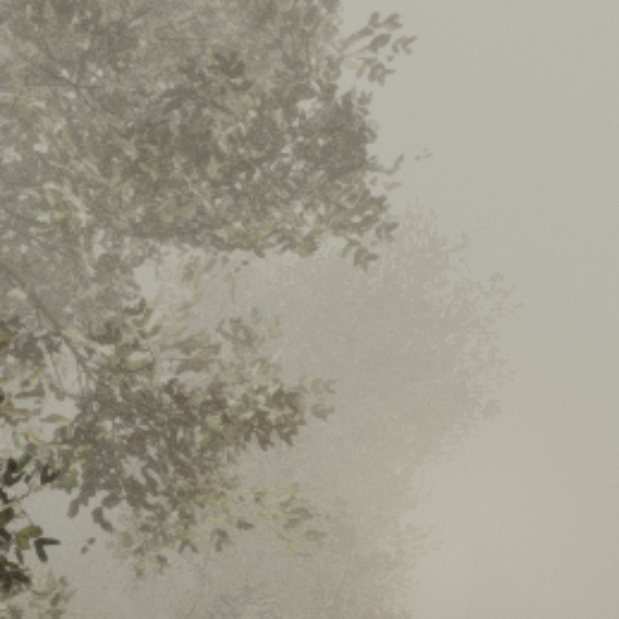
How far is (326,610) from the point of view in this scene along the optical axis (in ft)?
73.5

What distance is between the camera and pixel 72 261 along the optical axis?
10368mm

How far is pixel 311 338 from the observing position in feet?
82.4

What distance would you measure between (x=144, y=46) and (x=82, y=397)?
4166 mm

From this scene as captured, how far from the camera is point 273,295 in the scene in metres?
27.3

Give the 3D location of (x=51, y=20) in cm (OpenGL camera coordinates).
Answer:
(-252, 273, -744)

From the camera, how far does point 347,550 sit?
22017mm

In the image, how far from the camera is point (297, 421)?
988 cm

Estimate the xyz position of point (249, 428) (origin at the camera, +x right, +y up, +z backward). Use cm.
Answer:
(-61, -117, -732)

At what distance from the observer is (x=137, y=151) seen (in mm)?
7549

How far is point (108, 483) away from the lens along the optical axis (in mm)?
9796

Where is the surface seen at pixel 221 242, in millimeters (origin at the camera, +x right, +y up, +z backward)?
(-1157, 775, -9590)

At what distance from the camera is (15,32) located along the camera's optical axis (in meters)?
8.55
